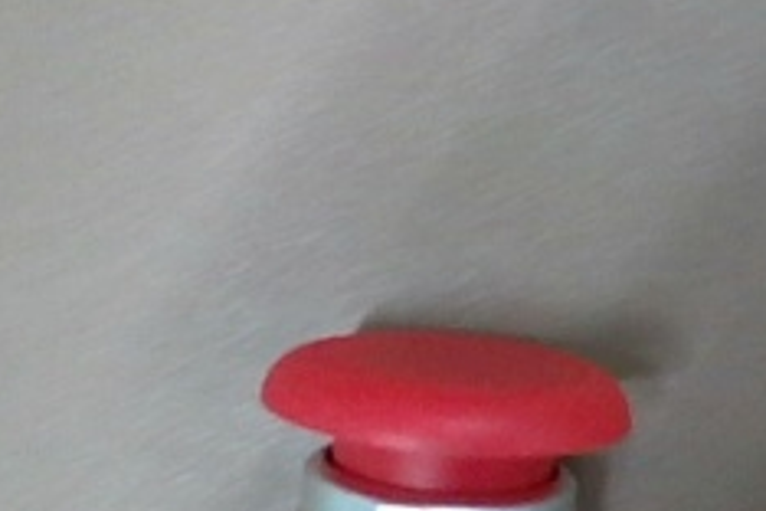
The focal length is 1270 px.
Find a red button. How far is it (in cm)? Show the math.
Pixel: (437, 414)
Edge pixels: (265, 403), (628, 429)
Apparent span = √((628 - 265)² + (429 - 403)²) = 364 px
True span ≈ 3.8 cm
Depth = focal length × true span / apparent span = 1270 × 3.8 / 364 = 13.3 cm
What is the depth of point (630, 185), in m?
0.15
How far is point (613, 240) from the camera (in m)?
0.15
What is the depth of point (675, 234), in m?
0.15
